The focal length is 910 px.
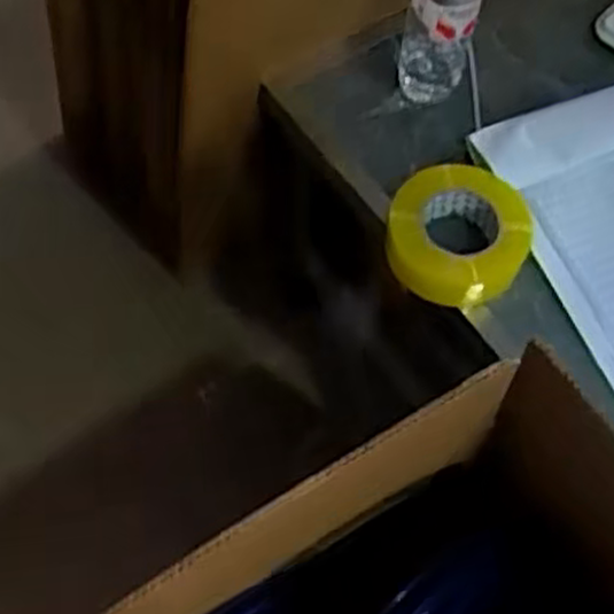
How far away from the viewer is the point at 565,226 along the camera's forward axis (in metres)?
0.944

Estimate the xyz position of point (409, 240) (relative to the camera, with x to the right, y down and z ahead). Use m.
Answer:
(0.095, -0.062, 0.852)

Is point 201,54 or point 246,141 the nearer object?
point 201,54

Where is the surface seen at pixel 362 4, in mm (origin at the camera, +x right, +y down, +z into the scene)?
(58, -319, 954)

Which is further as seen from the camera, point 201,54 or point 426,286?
point 201,54

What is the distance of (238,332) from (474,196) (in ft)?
1.775

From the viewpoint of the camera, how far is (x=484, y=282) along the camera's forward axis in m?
0.901

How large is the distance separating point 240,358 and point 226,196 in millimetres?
257

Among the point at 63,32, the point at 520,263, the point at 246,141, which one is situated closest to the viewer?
the point at 520,263

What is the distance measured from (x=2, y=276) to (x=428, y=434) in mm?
1113

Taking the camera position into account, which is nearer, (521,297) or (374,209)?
(521,297)

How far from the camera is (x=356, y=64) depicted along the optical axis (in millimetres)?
1039

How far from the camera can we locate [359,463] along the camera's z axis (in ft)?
2.247

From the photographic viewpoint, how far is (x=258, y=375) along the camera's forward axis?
1351 mm

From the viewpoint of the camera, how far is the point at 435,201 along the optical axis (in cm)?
92.4

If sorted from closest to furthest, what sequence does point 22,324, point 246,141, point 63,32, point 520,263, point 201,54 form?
point 520,263 < point 201,54 < point 246,141 < point 63,32 < point 22,324

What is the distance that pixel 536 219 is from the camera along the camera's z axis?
37.07 inches

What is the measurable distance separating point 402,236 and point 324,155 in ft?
0.831

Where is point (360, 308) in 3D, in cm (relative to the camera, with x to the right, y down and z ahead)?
(7.1, 0.1, 120.5)

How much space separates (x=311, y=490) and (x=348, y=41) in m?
0.571

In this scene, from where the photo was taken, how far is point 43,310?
1588 millimetres

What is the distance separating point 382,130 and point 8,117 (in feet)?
2.901

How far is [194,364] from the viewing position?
4.576ft
